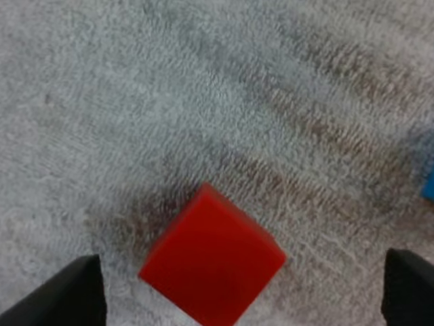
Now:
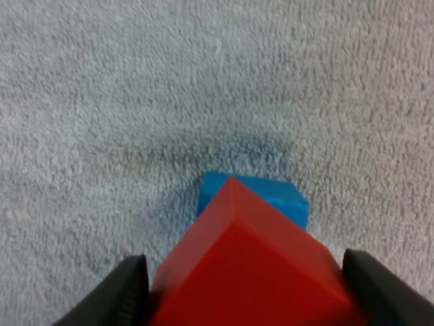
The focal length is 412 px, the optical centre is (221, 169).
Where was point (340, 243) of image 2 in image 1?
out of view
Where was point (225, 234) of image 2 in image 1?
on the gripper
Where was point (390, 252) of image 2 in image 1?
out of view
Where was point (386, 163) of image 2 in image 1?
out of view
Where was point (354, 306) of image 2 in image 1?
on the gripper
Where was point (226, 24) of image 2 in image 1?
out of view
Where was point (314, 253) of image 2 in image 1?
on the gripper
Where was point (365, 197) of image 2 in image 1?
out of view
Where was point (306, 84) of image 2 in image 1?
out of view
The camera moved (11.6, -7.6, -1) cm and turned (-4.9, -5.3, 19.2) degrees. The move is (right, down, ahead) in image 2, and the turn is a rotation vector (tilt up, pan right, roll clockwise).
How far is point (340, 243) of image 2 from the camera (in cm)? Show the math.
In image 1: out of view, so can't triangulate
Estimated depth ≈ 19.4 cm
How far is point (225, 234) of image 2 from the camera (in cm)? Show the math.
In image 1: it moves with the camera, so can't triangulate
Estimated depth ≈ 8.9 cm
